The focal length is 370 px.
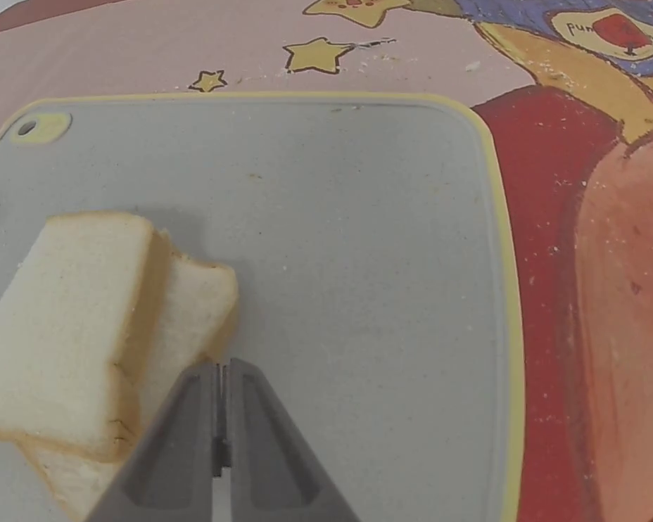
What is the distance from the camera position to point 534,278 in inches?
4.47

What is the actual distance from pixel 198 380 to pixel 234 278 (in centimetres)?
3.3

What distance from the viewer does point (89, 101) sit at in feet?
0.53

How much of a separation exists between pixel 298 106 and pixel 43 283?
12.1 cm

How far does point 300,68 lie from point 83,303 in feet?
0.49

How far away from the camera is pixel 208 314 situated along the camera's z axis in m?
0.10

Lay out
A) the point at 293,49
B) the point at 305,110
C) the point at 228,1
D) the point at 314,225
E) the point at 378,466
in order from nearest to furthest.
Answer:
the point at 378,466
the point at 314,225
the point at 305,110
the point at 293,49
the point at 228,1

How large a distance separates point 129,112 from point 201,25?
0.311 feet

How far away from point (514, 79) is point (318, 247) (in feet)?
0.42

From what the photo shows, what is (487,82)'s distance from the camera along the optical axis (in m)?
0.16

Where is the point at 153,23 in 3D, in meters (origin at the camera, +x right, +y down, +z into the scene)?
(-0.120, -0.173, 0.209)

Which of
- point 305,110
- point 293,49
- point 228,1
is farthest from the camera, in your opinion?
point 228,1

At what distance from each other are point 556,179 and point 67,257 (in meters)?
0.17

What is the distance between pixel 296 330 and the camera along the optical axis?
4.15 inches

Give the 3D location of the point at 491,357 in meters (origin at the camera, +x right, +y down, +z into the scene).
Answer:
(0.045, 0.027, 0.100)

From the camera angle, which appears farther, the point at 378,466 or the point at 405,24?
the point at 405,24

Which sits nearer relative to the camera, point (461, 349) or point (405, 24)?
point (461, 349)

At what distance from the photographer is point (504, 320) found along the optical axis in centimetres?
10.5

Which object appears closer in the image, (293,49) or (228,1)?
(293,49)

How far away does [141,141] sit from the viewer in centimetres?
14.4

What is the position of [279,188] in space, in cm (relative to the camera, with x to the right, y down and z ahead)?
(-1.7, -2.6, 12.9)

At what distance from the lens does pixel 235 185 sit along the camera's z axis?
13.0 centimetres

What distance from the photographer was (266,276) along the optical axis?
11.3cm
